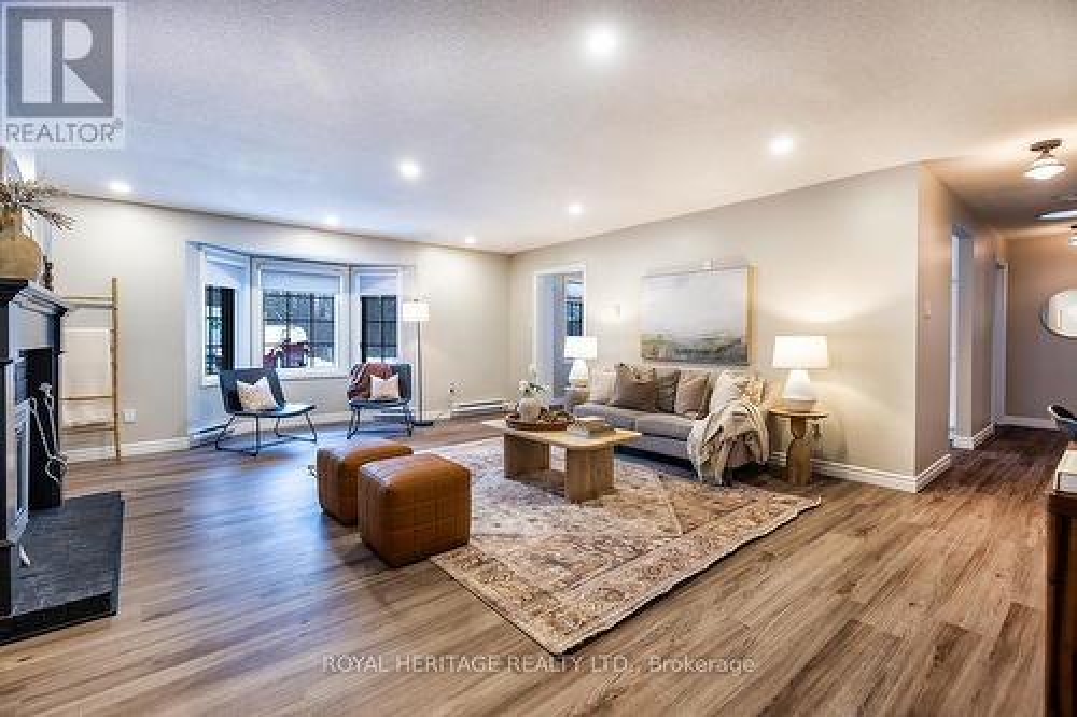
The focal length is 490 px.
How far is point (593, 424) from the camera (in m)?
3.68
